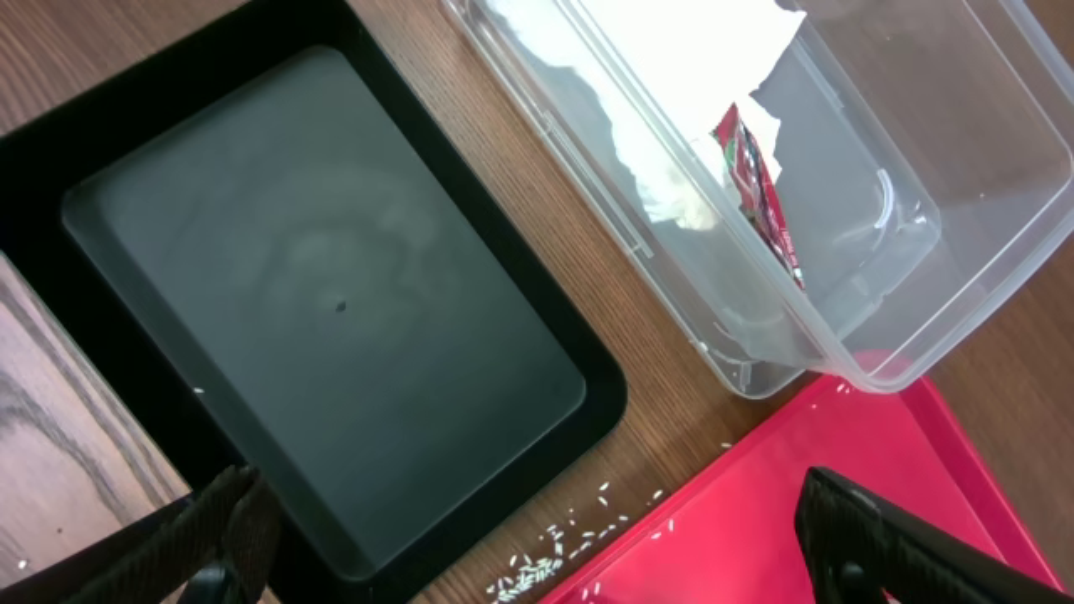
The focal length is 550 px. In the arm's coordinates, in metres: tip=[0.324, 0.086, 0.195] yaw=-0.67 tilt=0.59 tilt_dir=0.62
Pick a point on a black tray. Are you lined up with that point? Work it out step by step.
Black tray: at (396, 312)
Where the gripper would land: (467, 405)
Error right in the image ≈ -0.039 m
Error up in the image ≈ 0.049 m
Image right, in the arm's axes = (cos(yaw), sin(yaw)) = (cos(-0.67), sin(-0.67)) = (0.784, -0.621)
Image up, in the arm's axes = (-sin(yaw), cos(yaw)) = (0.621, 0.784)
Move = error right · image right + error up · image up = -0.039 · (0.784, -0.621) + 0.049 · (0.621, 0.784) = (0.000, 0.063) m
Goal = tip + move = (0.324, 0.086) + (0.000, 0.063) = (0.324, 0.149) m
Length of the move = √(0.000² + 0.063²) = 0.063 m
Lined up (within 0.02 m)? 0.063 ≥ 0.02, so no
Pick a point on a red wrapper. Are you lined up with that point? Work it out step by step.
Red wrapper: at (747, 168)
Where the gripper would land: (467, 405)
Error right in the image ≈ 0.138 m
Error up in the image ≈ 0.124 m
Image right, in the arm's axes = (cos(yaw), sin(yaw)) = (cos(-0.67), sin(-0.67)) = (0.784, -0.621)
Image up, in the arm's axes = (-sin(yaw), cos(yaw)) = (0.621, 0.784)
Move = error right · image right + error up · image up = 0.138 · (0.784, -0.621) + 0.124 · (0.621, 0.784) = (0.185, 0.012) m
Goal = tip + move = (0.324, 0.086) + (0.185, 0.012) = (0.509, 0.098) m
Length of the move = √(0.185² + 0.012²) = 0.185 m
Lined up (within 0.02 m)? 0.185 ≥ 0.02, so no
